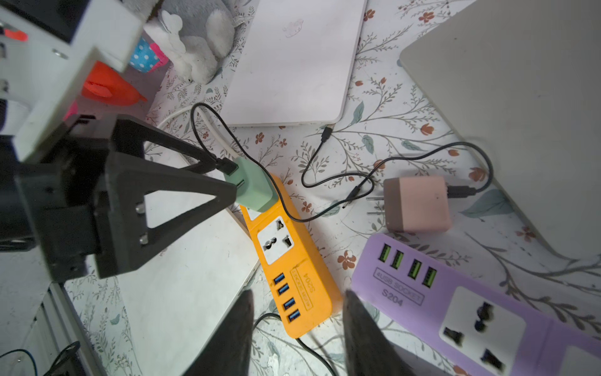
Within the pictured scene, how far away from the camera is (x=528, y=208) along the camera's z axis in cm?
14.5

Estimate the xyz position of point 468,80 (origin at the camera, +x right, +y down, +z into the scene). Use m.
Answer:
(0.151, -0.086, 0.186)

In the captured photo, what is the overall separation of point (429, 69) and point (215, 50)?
377 mm

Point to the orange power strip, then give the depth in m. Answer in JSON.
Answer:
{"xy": [303, 271], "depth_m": 0.188}

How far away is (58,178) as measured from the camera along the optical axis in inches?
4.12

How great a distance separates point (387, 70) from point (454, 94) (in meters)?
0.082

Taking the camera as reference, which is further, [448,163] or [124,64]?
[448,163]

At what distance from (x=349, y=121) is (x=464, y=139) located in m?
0.111

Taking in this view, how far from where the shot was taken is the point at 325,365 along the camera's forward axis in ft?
0.601

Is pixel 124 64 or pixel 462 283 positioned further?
pixel 462 283

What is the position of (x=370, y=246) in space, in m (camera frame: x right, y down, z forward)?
(0.059, 0.046, 0.169)

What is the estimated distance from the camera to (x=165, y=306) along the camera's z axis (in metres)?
0.278

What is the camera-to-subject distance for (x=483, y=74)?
0.597 feet

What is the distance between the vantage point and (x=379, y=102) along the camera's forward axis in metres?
0.236

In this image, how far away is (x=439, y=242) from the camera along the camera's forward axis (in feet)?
0.572

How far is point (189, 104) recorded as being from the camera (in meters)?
0.438

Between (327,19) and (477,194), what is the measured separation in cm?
27.7

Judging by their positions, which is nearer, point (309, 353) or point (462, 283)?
point (462, 283)
